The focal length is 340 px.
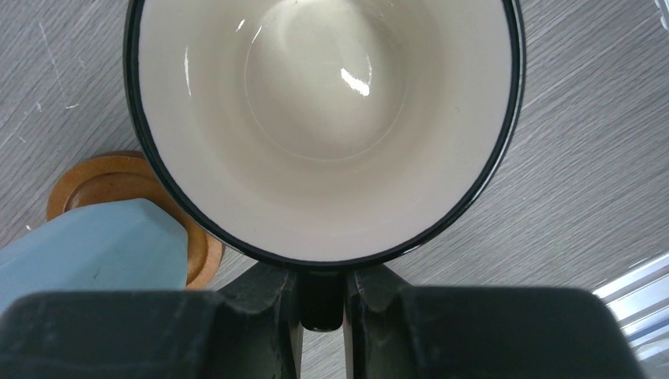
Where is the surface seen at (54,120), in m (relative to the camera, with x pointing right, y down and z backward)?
(-0.161, -0.043, -0.197)

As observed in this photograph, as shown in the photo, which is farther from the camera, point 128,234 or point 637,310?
point 637,310

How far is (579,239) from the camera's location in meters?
0.234

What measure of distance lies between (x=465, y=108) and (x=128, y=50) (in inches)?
3.39

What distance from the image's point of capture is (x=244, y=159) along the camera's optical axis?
0.116 meters

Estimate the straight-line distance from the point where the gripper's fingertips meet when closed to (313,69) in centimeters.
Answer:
7.4

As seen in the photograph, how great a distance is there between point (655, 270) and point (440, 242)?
6.37 inches

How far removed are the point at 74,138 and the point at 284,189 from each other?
0.167 meters

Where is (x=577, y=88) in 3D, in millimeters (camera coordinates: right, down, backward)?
(141, -60, -193)

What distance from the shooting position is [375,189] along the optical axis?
0.108 m

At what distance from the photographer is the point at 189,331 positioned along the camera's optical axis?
0.040 metres

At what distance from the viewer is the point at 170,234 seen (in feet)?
0.625

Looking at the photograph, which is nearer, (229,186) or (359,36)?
(229,186)

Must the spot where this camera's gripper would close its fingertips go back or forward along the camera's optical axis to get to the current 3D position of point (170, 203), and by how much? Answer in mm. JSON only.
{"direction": "forward", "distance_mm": 57}

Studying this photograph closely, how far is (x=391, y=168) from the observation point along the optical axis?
0.113 metres

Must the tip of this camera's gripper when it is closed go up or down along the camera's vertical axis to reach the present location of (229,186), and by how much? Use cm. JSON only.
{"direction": "up", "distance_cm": 2.0}

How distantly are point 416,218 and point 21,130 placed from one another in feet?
0.774

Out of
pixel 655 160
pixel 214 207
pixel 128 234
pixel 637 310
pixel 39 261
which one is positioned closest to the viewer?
pixel 214 207

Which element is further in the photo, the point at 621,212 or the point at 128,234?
the point at 621,212

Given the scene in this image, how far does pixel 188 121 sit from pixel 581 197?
9.52 inches

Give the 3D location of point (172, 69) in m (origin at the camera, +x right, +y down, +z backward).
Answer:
(-0.041, -0.032, -0.088)

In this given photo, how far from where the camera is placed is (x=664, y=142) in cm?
20.7

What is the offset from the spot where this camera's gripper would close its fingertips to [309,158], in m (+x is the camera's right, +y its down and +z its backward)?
(-0.006, -0.034, 0.000)

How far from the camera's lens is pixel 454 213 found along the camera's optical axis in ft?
0.288

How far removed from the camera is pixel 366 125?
156 millimetres

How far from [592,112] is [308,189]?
18.8cm

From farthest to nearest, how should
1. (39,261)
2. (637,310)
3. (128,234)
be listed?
1. (637,310)
2. (128,234)
3. (39,261)
